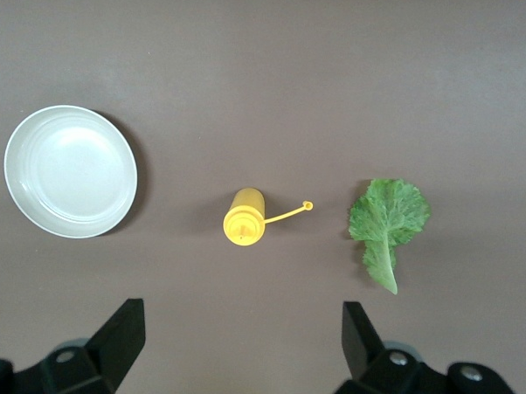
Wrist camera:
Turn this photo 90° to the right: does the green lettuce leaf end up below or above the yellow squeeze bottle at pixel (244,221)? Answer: below
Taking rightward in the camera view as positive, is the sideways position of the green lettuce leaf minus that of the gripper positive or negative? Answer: positive
